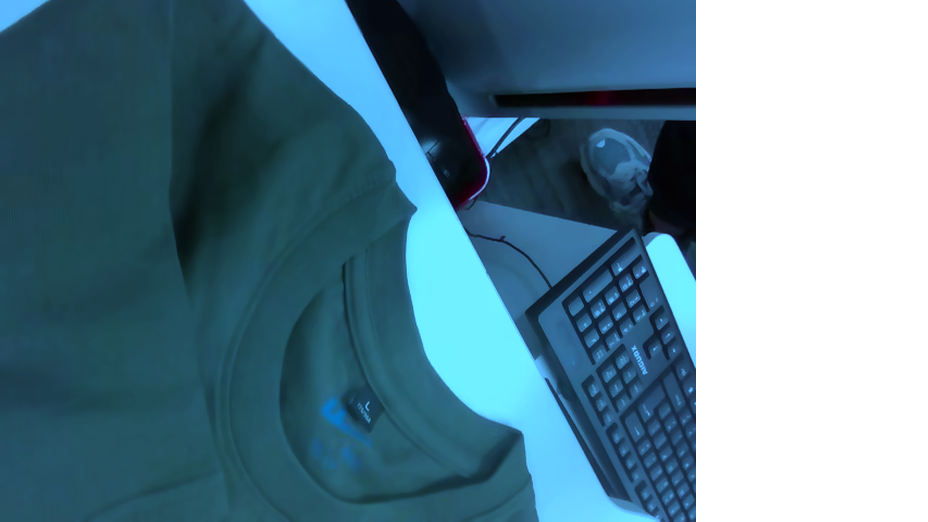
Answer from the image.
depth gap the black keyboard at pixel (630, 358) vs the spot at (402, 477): 285 mm
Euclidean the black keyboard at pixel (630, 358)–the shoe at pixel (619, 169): 609 mm
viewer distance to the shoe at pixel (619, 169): 1112 mm
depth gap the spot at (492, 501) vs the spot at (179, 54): 97 mm
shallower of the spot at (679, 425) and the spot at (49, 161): the spot at (49, 161)
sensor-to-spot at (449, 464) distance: 316 mm
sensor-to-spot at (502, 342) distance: 318 mm
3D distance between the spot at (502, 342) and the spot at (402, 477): 79 mm
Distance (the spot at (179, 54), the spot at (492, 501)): 253 mm
